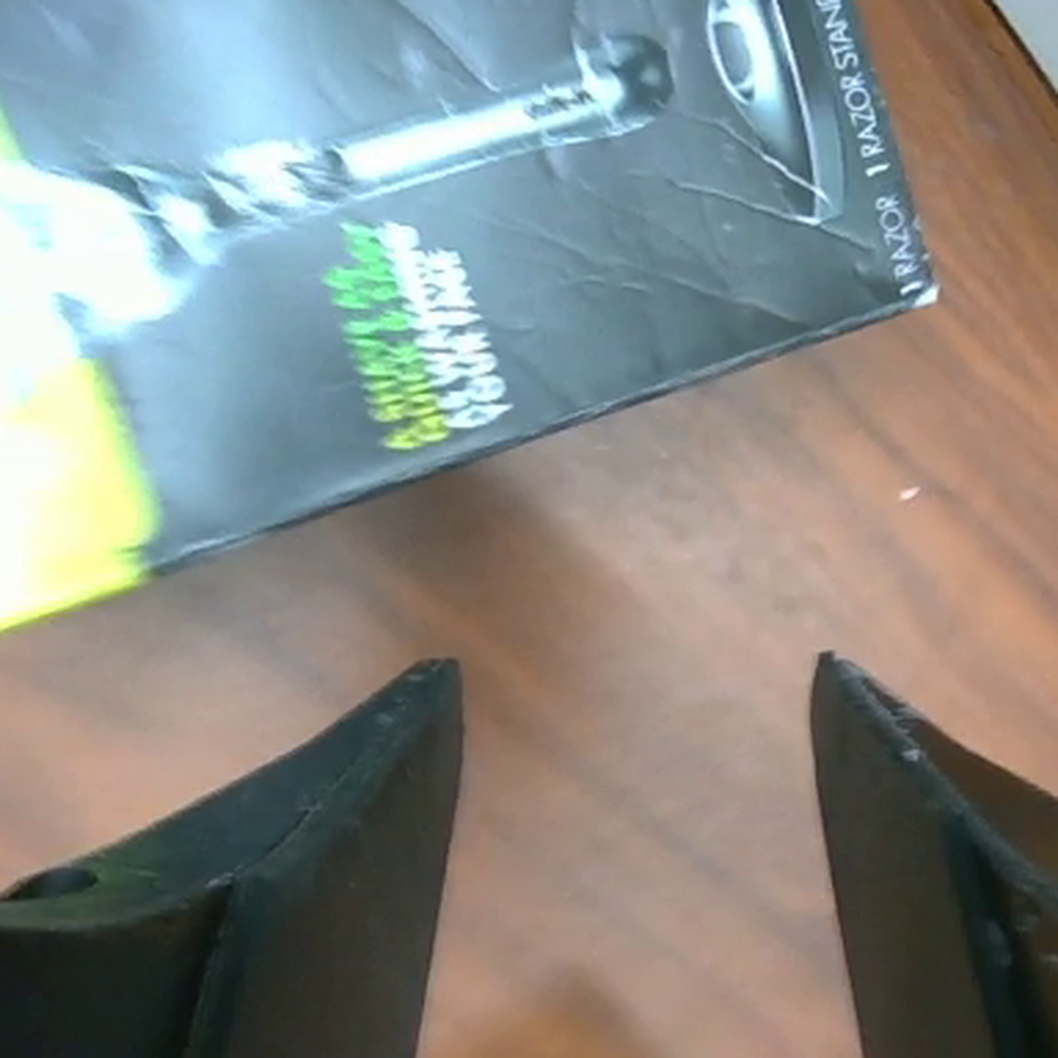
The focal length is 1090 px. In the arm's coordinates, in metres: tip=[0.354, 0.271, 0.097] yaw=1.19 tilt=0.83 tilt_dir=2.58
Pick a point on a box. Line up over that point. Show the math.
Box: pixel (191, 210)
Spot straight below the gripper: (561, 612)
Gap right in the picture ~ -0.062 m
Gap up in the picture ~ 0.068 m
Picture right, in the arm's axes = (cos(yaw), sin(yaw)) = (cos(1.19), sin(1.19)) = (0.372, 0.928)
Picture up, in the arm's axes = (-sin(yaw), cos(yaw)) = (-0.928, 0.372)
Move = gap right * picture right + gap up * picture up = -0.062 * (0.372, 0.928) + 0.068 * (-0.928, 0.372) = (-0.086, -0.032) m
New position = tip + move = (0.354, 0.271) + (-0.086, -0.032) = (0.268, 0.239) m
Distance to move = sqrt((-0.086)**2 + (-0.032)**2) = 0.092 m
Lined up to begin with (within 0.02 m)? 0.092 >= 0.02, so no
